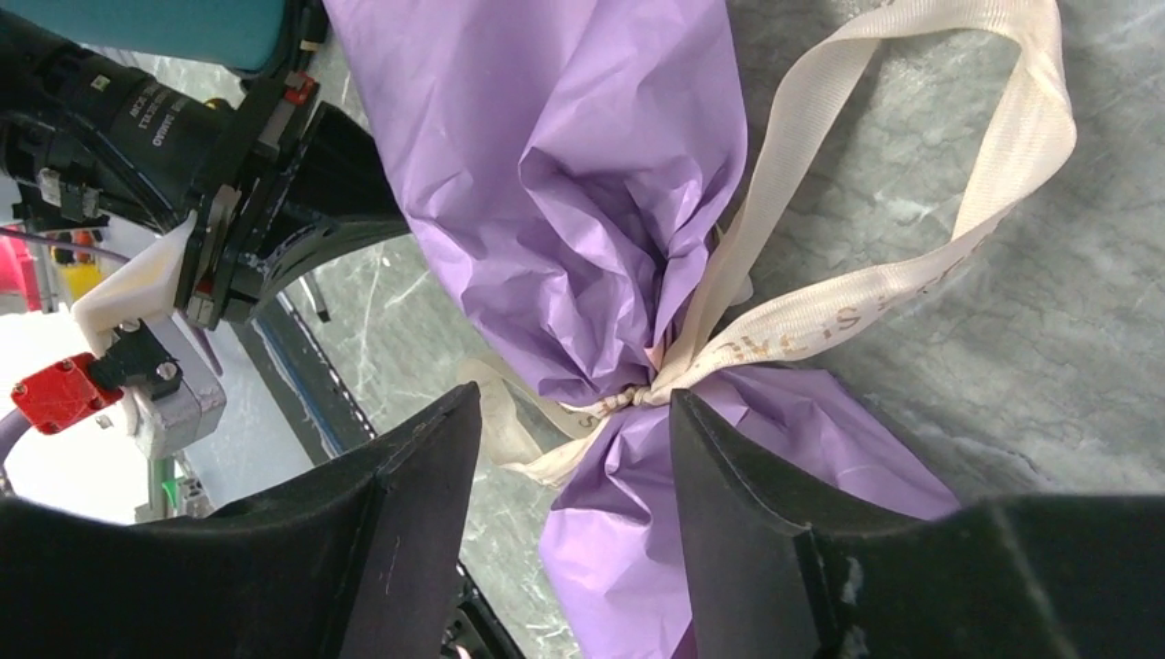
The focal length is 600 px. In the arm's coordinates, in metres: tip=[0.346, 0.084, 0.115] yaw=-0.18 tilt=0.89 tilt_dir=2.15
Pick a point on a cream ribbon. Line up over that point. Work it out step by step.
Cream ribbon: at (819, 315)
Where the gripper would land: (701, 345)
Offset right in the image ≈ 0.036 m
Offset up in the image ≈ 0.016 m
Image right, in the arm's axes = (cos(yaw), sin(yaw)) = (cos(-0.18), sin(-0.18)) = (0.984, -0.179)
Image up, in the arm's axes = (-sin(yaw), cos(yaw)) = (0.179, 0.984)
Move = offset right × image right + offset up × image up = 0.036 × (0.984, -0.179) + 0.016 × (0.179, 0.984) = (0.038, 0.009) m
Goal = tip + move = (0.346, 0.084) + (0.038, 0.009) = (0.384, 0.093) m
Distance to move = √(0.038² + 0.009²) = 0.039 m
Lined up before the move (within 0.02 m)? 0.039 ≥ 0.02, so no
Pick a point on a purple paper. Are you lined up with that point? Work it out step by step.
Purple paper: at (555, 109)
Where the gripper would land: (701, 345)
Offset right in the image ≈ -0.037 m
Offset up in the image ≈ 0.074 m
Image right, in the arm's axes = (cos(yaw), sin(yaw)) = (cos(-0.18), sin(-0.18)) = (0.984, -0.179)
Image up, in the arm's axes = (-sin(yaw), cos(yaw)) = (0.179, 0.984)
Move = offset right × image right + offset up × image up = -0.037 × (0.984, -0.179) + 0.074 × (0.179, 0.984) = (-0.023, 0.079) m
Goal = tip + move = (0.346, 0.084) + (-0.023, 0.079) = (0.323, 0.163) m
Distance to move = √((-0.023)² + 0.079²) = 0.082 m
Lined up (within 0.02 m)? 0.082 ≥ 0.02, so no
